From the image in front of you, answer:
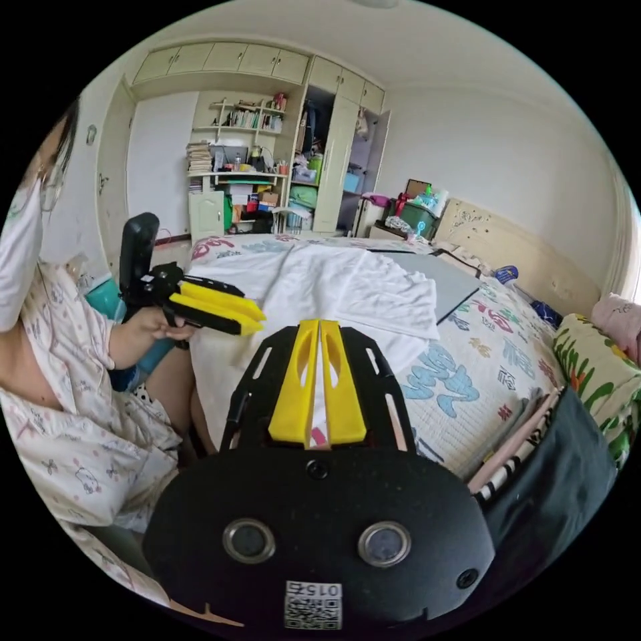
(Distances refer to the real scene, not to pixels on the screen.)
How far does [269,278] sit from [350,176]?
13.056ft

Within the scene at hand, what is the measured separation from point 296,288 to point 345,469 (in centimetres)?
51.9

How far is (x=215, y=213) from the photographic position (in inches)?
95.07

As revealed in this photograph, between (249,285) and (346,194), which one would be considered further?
(346,194)

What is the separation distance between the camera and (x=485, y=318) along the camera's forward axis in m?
0.686

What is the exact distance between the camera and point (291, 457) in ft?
0.158

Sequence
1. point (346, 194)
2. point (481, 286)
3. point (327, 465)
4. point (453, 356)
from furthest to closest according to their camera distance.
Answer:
point (346, 194) → point (481, 286) → point (453, 356) → point (327, 465)

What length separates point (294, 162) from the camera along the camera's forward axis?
8.593ft

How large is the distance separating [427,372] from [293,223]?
357.0 cm

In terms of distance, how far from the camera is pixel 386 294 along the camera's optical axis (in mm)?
587

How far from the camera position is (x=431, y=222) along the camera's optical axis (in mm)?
2393

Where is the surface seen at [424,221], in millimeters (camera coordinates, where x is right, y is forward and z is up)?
(1561, 2321, 1531)

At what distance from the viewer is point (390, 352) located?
405mm

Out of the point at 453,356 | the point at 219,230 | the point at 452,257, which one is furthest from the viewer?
the point at 219,230

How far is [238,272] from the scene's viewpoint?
1.953 ft

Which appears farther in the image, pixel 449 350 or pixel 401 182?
pixel 401 182

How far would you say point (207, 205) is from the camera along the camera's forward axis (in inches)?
89.80

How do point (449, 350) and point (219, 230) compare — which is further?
point (219, 230)

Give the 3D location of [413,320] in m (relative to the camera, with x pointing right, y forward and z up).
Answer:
(0.258, 0.485, 0.011)

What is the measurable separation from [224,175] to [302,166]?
1.368 meters

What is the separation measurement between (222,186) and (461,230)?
3825 millimetres

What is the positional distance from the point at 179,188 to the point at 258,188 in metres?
1.464

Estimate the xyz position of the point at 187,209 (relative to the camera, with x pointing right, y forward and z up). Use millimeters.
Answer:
(-2405, 2562, 2072)
